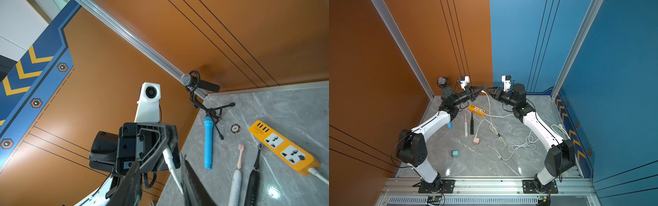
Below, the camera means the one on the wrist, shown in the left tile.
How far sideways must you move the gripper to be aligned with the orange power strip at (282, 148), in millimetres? From here, 332 mm right.
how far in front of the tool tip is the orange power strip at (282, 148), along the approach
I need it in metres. 0.17 m in the pointing direction.
